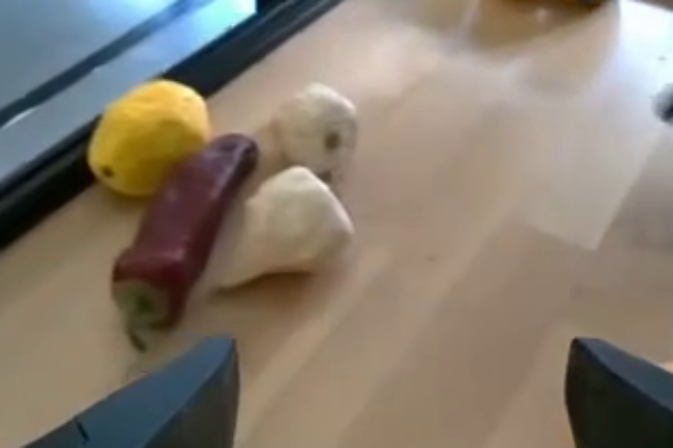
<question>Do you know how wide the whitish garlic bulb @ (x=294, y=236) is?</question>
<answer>0.039 m</answer>
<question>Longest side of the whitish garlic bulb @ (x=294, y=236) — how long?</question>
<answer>0.058 m</answer>
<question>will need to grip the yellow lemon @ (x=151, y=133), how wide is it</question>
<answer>0.042 m</answer>
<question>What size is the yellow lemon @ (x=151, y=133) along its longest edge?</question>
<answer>0.064 m</answer>
